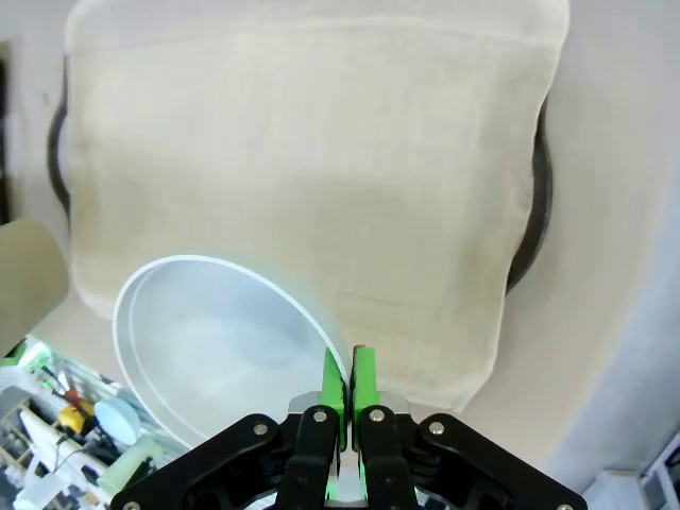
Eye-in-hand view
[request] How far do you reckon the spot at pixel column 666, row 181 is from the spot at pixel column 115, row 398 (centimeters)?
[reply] 91 cm.
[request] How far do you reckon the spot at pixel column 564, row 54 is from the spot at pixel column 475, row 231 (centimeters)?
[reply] 14 cm.
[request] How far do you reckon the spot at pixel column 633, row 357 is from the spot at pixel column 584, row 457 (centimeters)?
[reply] 56 cm.
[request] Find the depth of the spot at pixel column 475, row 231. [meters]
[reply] 0.25 m.
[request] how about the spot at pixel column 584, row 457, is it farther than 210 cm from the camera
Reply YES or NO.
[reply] NO.
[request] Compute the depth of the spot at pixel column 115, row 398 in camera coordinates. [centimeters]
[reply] 67 cm.
